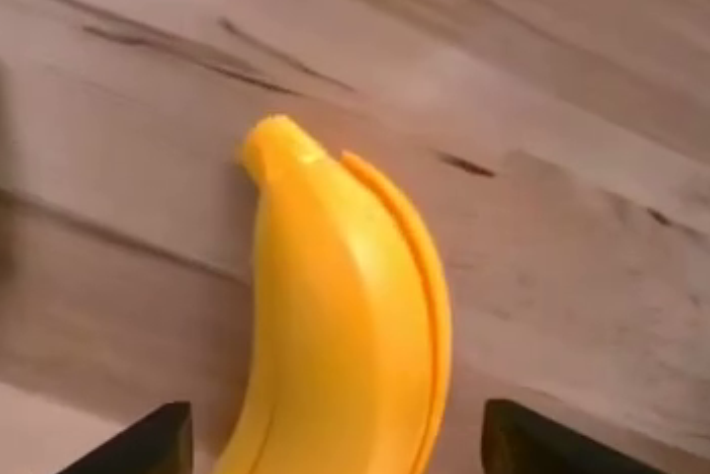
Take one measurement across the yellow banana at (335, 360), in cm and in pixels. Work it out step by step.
Physical span ≈ 3.6 cm
Edges: (252, 349), (450, 376)
Apparent span = sqrt((450 - 252)^2 + (376 - 349)^2) = 200 px
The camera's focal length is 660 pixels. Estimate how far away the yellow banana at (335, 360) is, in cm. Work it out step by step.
Depth = focal length * physical span / apparent span = 660 * 3.6 / 200 = 11.9 cm
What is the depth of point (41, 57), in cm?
11.5
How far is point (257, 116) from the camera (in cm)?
11.9
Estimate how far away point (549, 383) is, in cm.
14.3
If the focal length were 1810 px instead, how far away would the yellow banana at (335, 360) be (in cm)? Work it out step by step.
Depth = focal length * physical span / apparent span = 1810 * 3.6 / 200 = 32.6 cm
